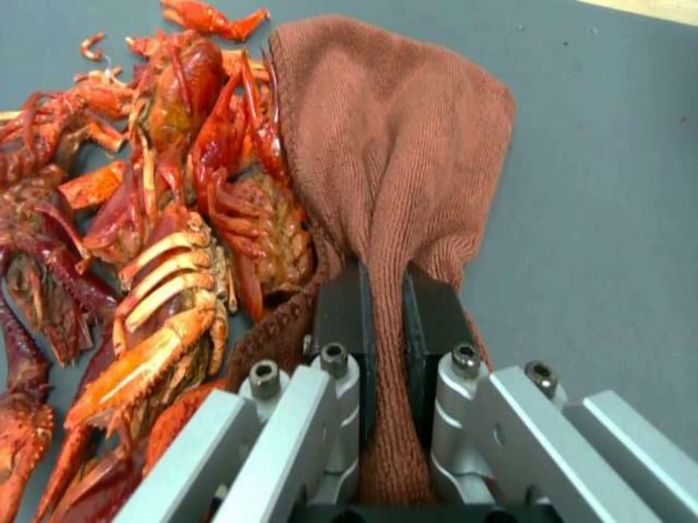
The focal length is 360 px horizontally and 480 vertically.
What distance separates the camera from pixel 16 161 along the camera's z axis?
0.16 metres

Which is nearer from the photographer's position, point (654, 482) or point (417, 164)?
point (654, 482)

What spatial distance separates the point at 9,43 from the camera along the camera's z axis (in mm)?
219

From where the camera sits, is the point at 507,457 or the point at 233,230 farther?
the point at 233,230

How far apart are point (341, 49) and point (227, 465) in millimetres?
138

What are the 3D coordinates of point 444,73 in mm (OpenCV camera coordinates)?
(43, -65, 160)

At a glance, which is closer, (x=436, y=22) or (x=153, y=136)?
(x=153, y=136)

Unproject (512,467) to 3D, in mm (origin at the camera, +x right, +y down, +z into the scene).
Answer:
(33, 31, 72)

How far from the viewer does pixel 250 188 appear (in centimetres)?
14.6

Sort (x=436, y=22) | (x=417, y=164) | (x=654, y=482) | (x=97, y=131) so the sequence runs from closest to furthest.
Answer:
1. (x=654, y=482)
2. (x=417, y=164)
3. (x=97, y=131)
4. (x=436, y=22)

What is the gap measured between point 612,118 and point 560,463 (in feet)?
0.67

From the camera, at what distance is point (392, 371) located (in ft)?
0.34

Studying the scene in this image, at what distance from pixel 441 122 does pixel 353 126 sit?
0.118 ft

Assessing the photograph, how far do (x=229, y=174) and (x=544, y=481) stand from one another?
0.442 ft

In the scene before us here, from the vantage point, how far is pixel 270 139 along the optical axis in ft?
0.49

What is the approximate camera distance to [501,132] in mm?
164

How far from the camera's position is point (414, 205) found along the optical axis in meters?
0.13

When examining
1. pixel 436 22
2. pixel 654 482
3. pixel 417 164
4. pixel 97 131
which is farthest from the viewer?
pixel 436 22

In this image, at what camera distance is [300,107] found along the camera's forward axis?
150 millimetres

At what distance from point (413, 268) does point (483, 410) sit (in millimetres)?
47

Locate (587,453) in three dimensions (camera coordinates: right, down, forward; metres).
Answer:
(0.042, 0.025, 0.062)

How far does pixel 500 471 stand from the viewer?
75mm

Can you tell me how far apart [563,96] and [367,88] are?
0.14m
